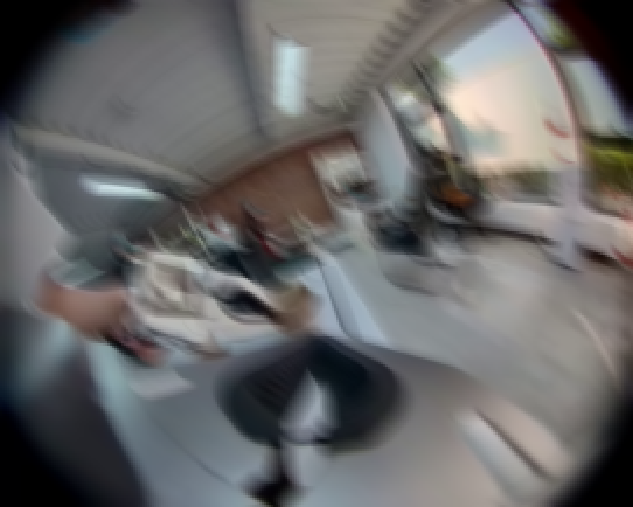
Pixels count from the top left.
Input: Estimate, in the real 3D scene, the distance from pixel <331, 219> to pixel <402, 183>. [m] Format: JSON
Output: {"value_m": 1.66}
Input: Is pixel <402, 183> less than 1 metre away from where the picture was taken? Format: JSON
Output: {"value": false}
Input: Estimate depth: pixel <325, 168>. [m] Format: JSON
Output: {"value_m": 2.82}
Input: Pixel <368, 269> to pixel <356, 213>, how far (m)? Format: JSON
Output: {"value_m": 1.25}
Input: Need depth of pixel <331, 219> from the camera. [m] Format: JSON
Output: {"value_m": 3.35}
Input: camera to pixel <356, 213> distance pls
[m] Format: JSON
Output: {"value_m": 2.72}
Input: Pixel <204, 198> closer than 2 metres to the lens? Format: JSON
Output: {"value": false}
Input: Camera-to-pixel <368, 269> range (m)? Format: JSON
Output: {"value_m": 1.94}
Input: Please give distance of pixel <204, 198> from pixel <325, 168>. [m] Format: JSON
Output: {"value_m": 2.72}
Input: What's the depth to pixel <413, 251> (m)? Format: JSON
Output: {"value_m": 1.08}
